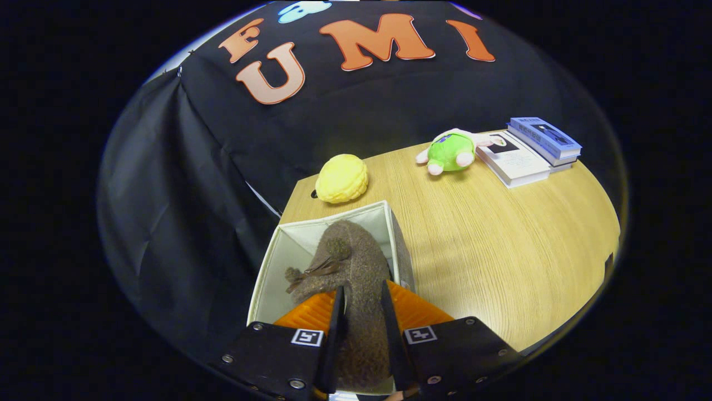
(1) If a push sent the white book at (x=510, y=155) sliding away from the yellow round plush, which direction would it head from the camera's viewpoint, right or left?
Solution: Right.
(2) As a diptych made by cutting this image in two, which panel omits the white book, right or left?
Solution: Left.
